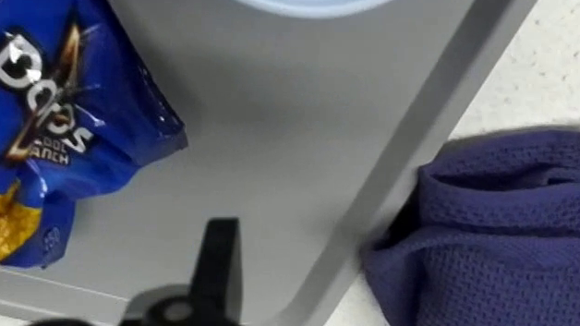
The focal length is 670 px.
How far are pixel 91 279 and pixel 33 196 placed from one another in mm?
119

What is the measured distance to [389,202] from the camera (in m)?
0.363

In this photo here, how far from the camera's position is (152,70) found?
325mm

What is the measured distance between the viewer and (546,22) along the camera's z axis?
0.333 m

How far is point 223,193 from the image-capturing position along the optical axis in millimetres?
369

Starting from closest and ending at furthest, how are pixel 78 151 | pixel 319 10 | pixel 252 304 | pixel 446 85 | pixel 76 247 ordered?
pixel 319 10
pixel 78 151
pixel 446 85
pixel 76 247
pixel 252 304

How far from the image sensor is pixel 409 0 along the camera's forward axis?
317 mm

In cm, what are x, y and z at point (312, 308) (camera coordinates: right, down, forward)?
(1.4, 8.8, 40.8)

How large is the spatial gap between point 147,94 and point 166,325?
18.9cm

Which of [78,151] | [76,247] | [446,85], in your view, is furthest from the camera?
[76,247]

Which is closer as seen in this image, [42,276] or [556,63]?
[556,63]

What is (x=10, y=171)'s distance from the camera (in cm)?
28.2

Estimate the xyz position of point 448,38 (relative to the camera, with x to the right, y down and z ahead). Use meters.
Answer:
(0.078, -0.061, 0.330)

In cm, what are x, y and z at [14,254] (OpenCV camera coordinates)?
(-12.1, 4.0, 29.7)

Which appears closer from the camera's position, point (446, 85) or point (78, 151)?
point (78, 151)

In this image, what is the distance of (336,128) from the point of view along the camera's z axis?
13.88 inches

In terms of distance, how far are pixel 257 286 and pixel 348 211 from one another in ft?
0.250

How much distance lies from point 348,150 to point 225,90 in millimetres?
74

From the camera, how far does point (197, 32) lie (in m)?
0.316

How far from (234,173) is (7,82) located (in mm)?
127

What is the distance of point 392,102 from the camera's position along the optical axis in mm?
347

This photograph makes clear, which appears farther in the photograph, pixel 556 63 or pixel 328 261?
pixel 328 261

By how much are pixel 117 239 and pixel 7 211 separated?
0.305 ft
